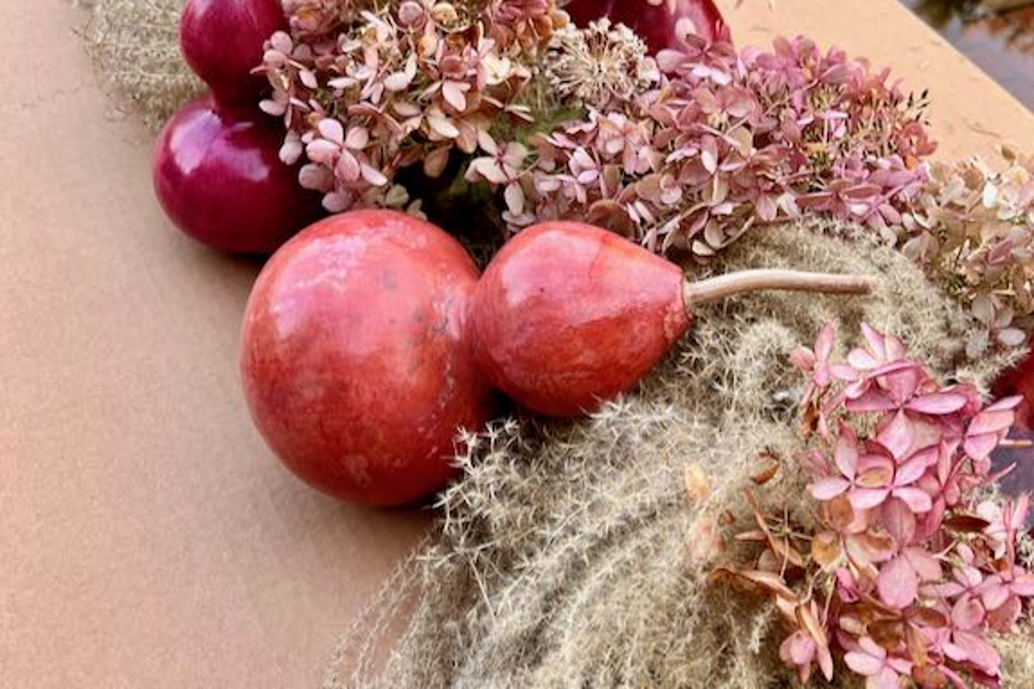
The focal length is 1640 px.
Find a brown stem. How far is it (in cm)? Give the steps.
Location: (774, 285)
Opposite edges: (684, 288), (876, 281)
Span in pixels = √((876 − 684)² + (288 − 281)²) = 192 px
Actual span ≈ 8.3 cm
Depth = focal length × actual span / span in pixels = 1640 × 8.3 / 192 = 70.9 cm
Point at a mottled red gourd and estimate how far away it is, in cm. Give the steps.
Location: (446, 340)
Opposite edges: (247, 384), (867, 281)
Span in pixels = √((867 − 247)² + (384 − 281)²) = 628 px
Actual span ≈ 27.3 cm
Depth = focal length × actual span / span in pixels = 1640 × 27.3 / 628 = 71.3 cm
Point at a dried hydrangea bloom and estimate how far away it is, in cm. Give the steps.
Location: (736, 148)
Opposite edges: (520, 177), (923, 126)
Span in pixels = √((923 − 520)² + (177 − 126)²) = 406 px
Actual span ≈ 19.0 cm
Depth = focal length × actual span / span in pixels = 1640 × 19.0 / 406 = 76.7 cm
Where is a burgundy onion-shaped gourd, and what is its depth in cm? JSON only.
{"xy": [229, 119], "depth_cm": 83.7}
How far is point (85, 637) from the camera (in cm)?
74.3
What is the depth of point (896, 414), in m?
0.622
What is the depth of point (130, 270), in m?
0.891
